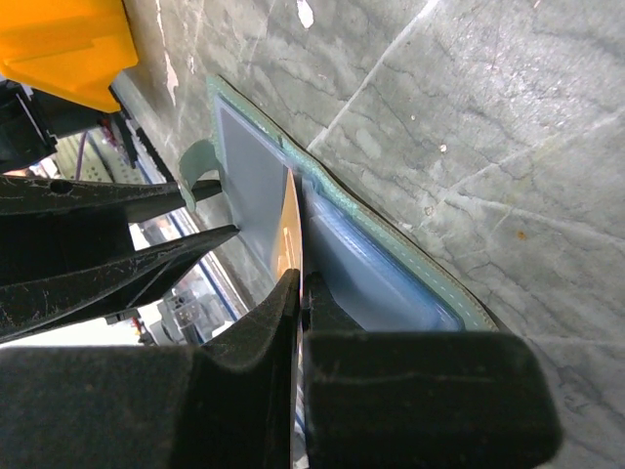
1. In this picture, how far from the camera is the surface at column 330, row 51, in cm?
10.4 centimeters
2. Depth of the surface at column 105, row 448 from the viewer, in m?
0.031 meters
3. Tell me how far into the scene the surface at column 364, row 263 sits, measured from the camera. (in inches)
4.8 inches
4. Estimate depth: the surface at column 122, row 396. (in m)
0.034 meters
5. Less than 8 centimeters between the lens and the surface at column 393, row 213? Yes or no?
no
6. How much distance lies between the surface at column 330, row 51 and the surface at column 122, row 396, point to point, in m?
0.097 meters
